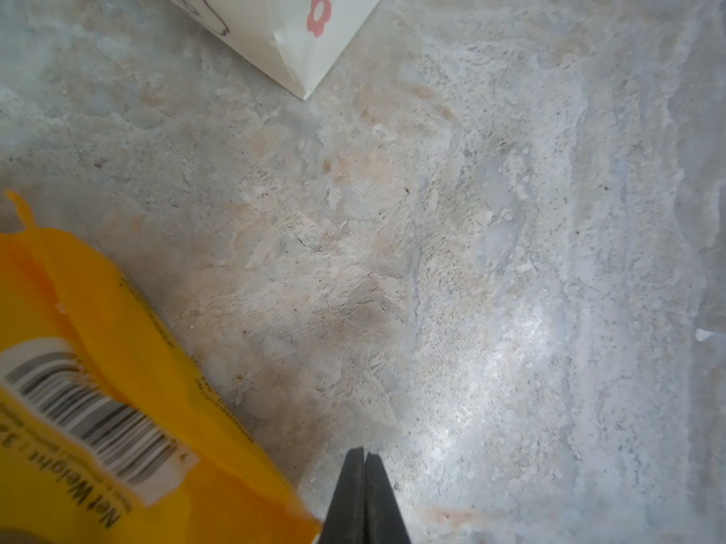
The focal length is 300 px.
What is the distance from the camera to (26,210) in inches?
4.93

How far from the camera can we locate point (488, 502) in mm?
123

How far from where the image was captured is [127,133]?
5.13 inches

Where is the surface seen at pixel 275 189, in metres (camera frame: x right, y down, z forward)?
(-0.037, -0.032, 0.130)

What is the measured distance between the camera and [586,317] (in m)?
0.128

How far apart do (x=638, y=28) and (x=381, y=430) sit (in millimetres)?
192

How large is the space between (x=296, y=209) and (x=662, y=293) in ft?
0.518

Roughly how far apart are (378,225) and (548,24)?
0.108 m

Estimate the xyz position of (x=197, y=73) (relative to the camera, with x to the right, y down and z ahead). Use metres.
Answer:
(-0.070, -0.078, 0.132)

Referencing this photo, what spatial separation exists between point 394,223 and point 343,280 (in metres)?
0.031

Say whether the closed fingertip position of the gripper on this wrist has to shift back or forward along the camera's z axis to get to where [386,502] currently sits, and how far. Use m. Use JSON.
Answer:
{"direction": "back", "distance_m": 0.024}

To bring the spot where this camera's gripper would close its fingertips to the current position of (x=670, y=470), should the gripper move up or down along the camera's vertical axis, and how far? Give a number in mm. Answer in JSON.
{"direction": "down", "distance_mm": 22}

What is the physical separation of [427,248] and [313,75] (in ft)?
0.261

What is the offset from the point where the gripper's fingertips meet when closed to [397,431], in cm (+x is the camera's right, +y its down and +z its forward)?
(1.6, 0.6, 3.3)

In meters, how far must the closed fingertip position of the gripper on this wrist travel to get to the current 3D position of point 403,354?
0.046

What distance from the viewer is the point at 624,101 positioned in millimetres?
134

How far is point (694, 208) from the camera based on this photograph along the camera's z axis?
13.2cm

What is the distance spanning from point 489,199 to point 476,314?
0.046 metres

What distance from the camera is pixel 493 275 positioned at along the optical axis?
12.9 cm

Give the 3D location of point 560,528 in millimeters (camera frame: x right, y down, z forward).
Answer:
(83, 100, 123)

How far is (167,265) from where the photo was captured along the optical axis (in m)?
0.127

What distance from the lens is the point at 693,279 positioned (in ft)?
0.426
